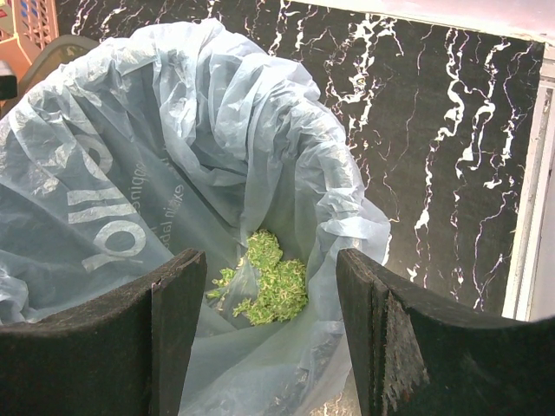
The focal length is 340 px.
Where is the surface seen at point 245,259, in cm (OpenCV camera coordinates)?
(-4.0, 6.0, 42.2)

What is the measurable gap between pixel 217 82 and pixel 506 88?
0.449m

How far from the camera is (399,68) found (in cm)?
49.2

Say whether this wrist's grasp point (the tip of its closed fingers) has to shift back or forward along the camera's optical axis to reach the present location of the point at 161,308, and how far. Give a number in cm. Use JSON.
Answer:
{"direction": "back", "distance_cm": 4.0}

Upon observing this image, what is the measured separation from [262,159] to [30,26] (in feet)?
1.699

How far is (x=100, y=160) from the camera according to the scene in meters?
0.235

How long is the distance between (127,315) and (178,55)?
16.5 centimetres

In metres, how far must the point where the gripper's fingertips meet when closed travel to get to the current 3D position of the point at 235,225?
0.237

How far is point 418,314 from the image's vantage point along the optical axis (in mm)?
71

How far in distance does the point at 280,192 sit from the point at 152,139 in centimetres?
10.5

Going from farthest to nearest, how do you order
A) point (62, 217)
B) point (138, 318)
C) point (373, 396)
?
point (62, 217)
point (138, 318)
point (373, 396)

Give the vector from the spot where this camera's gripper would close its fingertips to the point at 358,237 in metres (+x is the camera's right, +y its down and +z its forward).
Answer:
(0.047, -0.004, 0.014)

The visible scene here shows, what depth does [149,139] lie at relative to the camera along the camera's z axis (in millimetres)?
249

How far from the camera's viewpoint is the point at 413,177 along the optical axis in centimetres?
45.0

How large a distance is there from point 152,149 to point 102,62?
0.226ft

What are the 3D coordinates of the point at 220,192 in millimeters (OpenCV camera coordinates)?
(-54, -18, 324)

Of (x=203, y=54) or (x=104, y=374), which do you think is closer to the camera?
(x=104, y=374)

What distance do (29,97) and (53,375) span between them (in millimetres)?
206

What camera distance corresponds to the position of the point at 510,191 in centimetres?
43.2

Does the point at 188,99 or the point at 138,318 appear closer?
the point at 138,318

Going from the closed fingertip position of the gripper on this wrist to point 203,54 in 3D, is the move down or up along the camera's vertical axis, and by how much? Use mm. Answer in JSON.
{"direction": "up", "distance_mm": 108}

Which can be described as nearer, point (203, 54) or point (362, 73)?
point (203, 54)

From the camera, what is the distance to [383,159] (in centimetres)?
46.0

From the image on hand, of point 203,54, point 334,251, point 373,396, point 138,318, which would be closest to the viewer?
point 373,396

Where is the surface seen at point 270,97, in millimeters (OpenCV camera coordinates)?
(-4, -64, 193)

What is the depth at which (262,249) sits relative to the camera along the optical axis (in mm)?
399

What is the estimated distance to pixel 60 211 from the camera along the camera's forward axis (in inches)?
9.08
